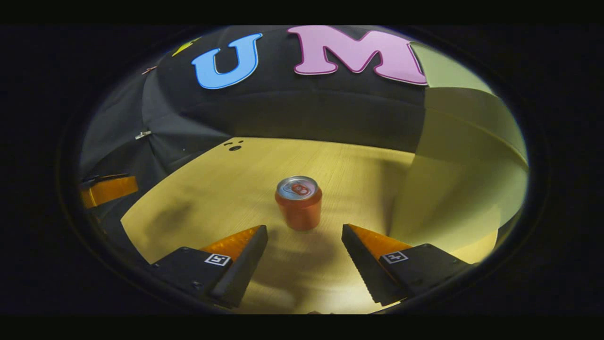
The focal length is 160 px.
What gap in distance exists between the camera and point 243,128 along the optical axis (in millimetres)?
633

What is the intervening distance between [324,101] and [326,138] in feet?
0.60

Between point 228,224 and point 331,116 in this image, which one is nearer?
point 228,224

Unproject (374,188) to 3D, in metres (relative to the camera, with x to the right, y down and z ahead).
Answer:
(0.186, 0.042, 0.349)

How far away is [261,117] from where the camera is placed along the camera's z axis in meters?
0.55

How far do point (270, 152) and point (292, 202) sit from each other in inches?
16.21

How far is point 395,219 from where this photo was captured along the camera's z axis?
23.1 centimetres

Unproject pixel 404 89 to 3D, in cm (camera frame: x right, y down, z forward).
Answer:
(28.8, -26.9, 27.8)

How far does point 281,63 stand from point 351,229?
1.598ft

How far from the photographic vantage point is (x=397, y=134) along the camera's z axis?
17.30 inches

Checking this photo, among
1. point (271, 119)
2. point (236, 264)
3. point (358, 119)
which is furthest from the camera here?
point (271, 119)

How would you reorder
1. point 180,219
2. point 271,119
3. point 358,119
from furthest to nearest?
1. point 271,119
2. point 358,119
3. point 180,219

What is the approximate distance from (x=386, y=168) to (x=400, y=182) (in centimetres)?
7.9

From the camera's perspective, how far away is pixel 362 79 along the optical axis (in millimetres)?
307

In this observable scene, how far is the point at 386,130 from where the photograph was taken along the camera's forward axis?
0.45 metres

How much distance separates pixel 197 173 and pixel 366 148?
2.215 ft

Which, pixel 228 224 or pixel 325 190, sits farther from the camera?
pixel 325 190

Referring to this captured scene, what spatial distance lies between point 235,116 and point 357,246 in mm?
669

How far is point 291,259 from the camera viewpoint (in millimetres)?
213

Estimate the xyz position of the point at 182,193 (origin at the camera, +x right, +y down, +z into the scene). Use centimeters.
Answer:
(-40.2, 7.3, 37.4)

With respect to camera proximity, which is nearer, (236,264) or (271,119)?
(236,264)

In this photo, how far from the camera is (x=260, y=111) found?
0.52 m

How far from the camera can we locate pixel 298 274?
0.19 m
